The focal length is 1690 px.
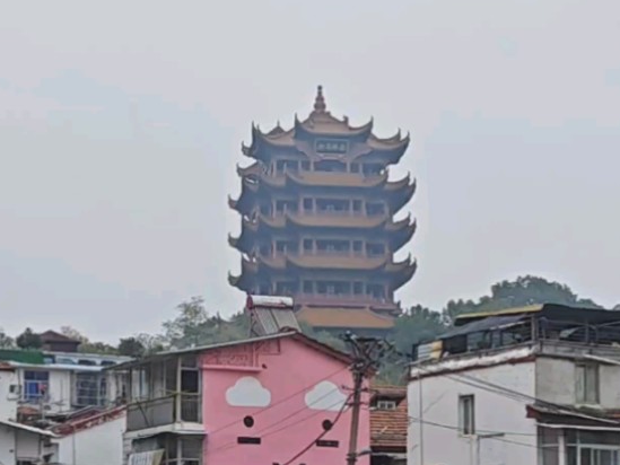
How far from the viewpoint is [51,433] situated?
1883 inches

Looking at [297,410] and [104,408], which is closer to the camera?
[297,410]

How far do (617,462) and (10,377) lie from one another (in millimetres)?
18973

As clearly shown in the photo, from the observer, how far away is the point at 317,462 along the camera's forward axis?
42301mm

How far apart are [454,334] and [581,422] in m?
5.55

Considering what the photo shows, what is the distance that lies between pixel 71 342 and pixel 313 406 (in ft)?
90.5

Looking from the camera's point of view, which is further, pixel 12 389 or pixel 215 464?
pixel 12 389

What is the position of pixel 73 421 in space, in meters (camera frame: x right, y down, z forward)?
(-6.87, 5.51, 49.11)

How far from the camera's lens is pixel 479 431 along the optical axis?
127 feet

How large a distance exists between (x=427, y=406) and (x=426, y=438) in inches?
29.9

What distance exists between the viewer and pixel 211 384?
41.4m

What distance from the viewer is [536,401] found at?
122 feet

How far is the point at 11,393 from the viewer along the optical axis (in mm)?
48425

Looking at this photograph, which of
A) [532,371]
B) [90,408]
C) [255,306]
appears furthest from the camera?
[90,408]

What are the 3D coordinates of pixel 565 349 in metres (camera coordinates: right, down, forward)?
(5.68, 2.60, 37.87)

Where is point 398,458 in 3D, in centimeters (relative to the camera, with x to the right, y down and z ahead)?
(229, 588, 4408)

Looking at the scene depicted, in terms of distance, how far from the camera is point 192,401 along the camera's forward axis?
4119 cm

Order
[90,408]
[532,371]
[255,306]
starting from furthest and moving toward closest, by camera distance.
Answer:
[90,408], [255,306], [532,371]

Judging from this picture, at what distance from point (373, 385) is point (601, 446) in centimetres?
2064

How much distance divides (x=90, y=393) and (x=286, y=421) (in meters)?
18.8

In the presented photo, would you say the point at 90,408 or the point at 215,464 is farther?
the point at 90,408

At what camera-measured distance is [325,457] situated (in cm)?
4249

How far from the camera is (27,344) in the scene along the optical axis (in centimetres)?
6848
